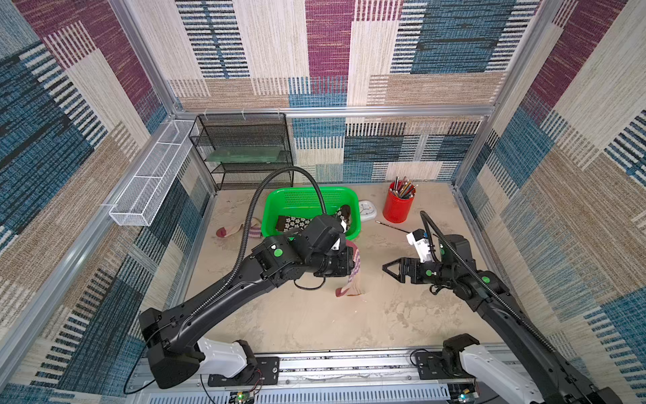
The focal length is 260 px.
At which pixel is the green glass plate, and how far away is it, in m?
(216, 154), 1.028 m
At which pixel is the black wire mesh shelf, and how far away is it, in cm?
(241, 151), 108.1 cm
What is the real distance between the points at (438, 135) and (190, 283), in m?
1.140
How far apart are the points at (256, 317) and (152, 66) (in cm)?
87.3
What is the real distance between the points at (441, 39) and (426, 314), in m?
0.878
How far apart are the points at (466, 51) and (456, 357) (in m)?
0.905
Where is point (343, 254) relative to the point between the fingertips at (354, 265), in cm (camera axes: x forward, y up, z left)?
-9.0, 4.5, 3.4
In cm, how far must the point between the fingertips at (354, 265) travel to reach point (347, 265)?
10.8
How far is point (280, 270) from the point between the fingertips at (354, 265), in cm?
27.8
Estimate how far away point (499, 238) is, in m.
0.986
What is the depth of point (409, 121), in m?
1.023
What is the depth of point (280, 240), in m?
0.467
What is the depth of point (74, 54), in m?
0.581
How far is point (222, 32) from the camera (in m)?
0.759
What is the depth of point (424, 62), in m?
0.839
